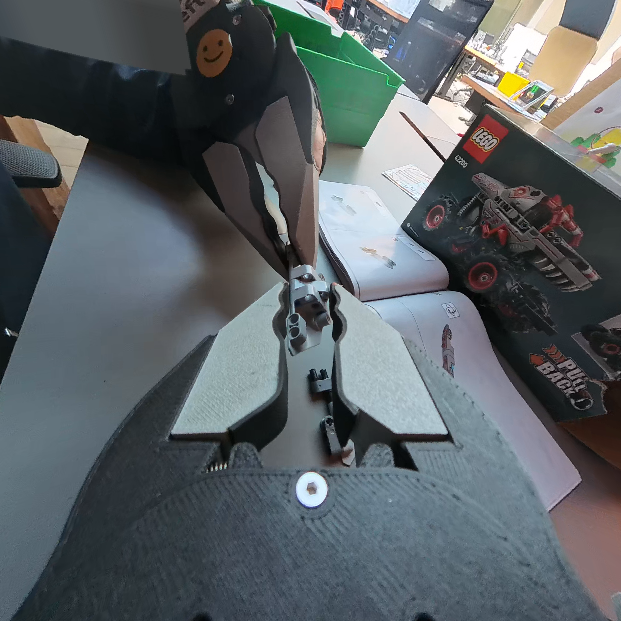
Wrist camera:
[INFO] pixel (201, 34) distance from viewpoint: 15.5 cm
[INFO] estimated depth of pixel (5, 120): 67.5 cm
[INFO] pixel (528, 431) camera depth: 22.0 cm
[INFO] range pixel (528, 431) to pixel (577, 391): 5.0 cm
